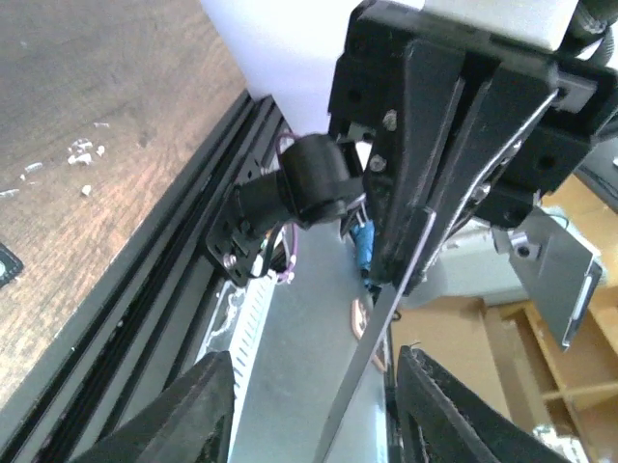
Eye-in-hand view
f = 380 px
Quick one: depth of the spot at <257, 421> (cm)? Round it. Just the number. 36
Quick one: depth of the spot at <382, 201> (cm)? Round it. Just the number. 14
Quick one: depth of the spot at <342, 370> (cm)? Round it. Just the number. 57
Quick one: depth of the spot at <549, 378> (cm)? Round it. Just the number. 273
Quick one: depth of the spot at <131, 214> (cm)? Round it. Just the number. 30
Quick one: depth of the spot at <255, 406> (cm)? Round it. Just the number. 36
